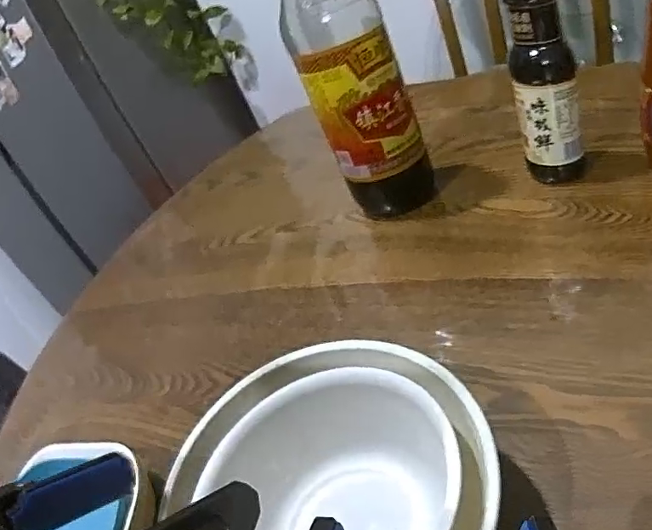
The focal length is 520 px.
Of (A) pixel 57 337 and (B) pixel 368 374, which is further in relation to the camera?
(A) pixel 57 337

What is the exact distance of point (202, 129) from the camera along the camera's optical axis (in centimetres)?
137.8

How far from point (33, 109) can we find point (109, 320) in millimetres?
942

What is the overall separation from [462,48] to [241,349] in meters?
1.110

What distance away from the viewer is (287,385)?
0.739ft

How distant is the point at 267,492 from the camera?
21.9 cm

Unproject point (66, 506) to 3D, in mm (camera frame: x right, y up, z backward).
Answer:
(-102, -81, -165)

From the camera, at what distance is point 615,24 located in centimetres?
106.7

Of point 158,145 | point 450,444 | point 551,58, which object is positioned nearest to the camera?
point 450,444

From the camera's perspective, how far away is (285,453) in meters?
0.224

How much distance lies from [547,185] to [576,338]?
0.478 ft

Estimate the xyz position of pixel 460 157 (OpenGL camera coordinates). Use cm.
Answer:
(10.6, 9.1, -41.9)

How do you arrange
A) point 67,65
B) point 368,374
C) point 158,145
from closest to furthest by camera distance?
point 368,374, point 67,65, point 158,145

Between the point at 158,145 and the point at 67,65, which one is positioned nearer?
the point at 67,65

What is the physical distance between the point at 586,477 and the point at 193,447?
0.573ft

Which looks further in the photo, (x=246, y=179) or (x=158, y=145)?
(x=158, y=145)

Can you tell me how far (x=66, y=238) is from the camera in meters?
1.444

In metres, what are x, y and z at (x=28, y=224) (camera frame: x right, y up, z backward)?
(-0.926, 0.180, -1.449)

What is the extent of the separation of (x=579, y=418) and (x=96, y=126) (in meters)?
1.170

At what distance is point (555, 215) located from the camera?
322 millimetres

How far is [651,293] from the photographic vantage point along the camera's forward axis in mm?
246

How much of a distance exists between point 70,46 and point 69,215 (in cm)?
50.7

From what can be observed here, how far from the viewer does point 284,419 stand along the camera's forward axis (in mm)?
223
